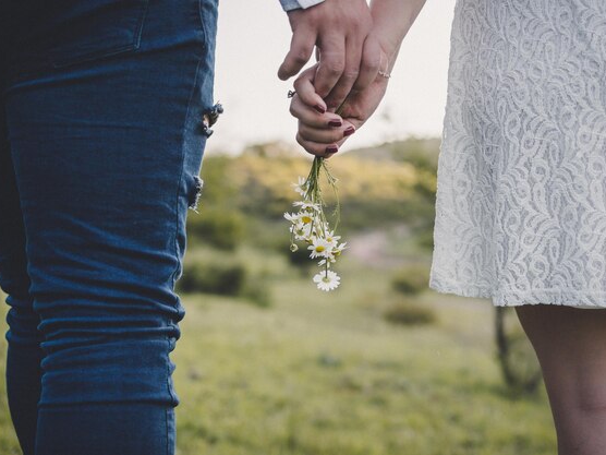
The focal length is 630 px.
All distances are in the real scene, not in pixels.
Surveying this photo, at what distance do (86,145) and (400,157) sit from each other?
12.8ft

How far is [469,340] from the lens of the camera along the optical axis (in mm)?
6236

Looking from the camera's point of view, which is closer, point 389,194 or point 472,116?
point 472,116

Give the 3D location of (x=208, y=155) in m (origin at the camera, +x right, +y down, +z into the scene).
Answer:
(-1.24, -0.95, 8.35)

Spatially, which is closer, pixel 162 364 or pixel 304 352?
pixel 162 364

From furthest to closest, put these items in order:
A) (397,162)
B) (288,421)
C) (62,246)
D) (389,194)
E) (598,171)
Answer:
(389,194)
(397,162)
(288,421)
(598,171)
(62,246)

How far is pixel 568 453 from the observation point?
1.03 m

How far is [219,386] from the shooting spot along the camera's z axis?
382 cm

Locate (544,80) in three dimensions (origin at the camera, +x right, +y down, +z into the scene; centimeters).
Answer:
(38, -23, 99)

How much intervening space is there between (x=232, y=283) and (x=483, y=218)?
263 inches

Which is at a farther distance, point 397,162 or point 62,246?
point 397,162

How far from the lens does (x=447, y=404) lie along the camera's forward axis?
3864 millimetres

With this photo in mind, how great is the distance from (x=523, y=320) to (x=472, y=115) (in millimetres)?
367

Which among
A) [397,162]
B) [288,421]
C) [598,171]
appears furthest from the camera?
[397,162]

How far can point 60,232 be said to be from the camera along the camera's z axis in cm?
78

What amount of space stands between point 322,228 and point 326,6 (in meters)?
0.45

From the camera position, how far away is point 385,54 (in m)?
1.16

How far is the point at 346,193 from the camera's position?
8386 millimetres

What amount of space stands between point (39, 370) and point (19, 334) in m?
0.08

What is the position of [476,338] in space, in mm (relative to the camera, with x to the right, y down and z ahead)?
(1736, 1110, 6309)

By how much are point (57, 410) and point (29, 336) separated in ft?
1.13

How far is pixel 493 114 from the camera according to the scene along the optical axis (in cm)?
104

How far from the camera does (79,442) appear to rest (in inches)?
29.3
